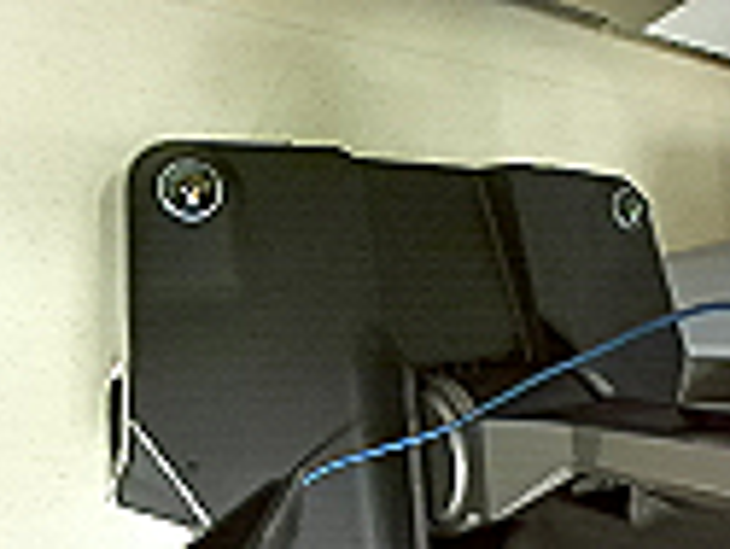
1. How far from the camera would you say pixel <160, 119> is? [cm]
76.0 centimetres, roughly.
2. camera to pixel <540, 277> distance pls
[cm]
60.0 centimetres or so.
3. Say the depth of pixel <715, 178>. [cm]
Pixel <715, 178> sits about 123.5 centimetres away.
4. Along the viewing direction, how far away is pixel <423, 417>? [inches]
The depth is 17.6 inches.
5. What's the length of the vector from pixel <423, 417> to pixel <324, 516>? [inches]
4.5 inches or so.
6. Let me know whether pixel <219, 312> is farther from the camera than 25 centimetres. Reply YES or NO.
YES
